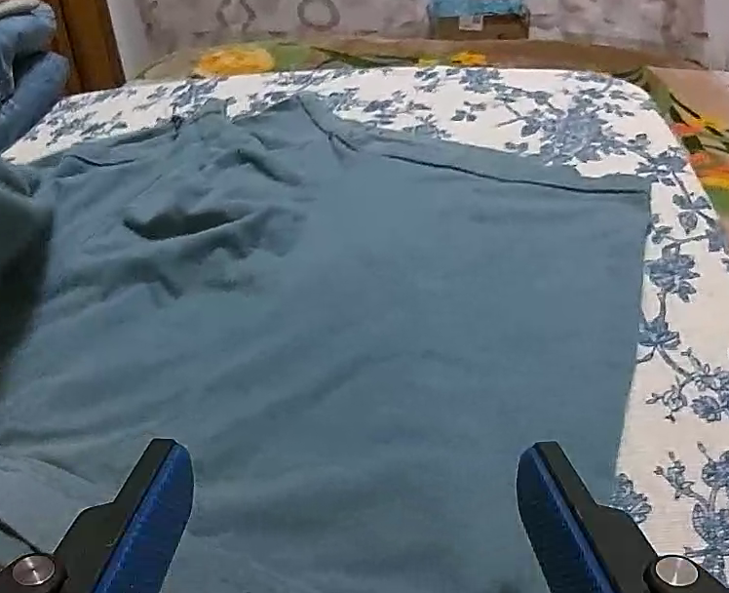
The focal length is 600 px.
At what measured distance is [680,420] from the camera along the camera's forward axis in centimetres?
17.7

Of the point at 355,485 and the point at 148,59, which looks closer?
the point at 355,485

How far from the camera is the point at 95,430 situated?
0.19m

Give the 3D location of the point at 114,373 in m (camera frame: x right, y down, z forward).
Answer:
(-0.090, 0.027, 0.208)

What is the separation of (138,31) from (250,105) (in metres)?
2.23

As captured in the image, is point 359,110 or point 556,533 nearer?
point 556,533

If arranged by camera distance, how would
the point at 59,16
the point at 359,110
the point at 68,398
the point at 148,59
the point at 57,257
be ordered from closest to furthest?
the point at 68,398, the point at 57,257, the point at 359,110, the point at 59,16, the point at 148,59

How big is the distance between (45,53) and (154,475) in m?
0.52

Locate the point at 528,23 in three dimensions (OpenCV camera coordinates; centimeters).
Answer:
(52.8, -87.1, 177.9)

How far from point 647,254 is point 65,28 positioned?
4.865ft

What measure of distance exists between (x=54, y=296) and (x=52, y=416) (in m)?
0.07

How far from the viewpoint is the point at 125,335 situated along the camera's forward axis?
22.3cm

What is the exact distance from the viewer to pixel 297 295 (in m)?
0.23

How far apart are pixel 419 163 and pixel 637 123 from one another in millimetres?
158

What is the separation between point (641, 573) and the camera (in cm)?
7.5

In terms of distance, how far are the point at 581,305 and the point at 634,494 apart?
0.268 ft

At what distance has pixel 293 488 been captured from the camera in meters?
0.16

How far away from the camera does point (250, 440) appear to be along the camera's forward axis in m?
0.18

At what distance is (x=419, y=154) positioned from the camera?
31.8cm

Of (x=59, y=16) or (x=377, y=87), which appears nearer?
(x=377, y=87)

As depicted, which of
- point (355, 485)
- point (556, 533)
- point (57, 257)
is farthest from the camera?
point (57, 257)

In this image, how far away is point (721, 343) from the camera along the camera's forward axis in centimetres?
20.2

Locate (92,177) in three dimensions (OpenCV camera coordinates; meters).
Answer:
(-0.156, -0.069, 0.324)
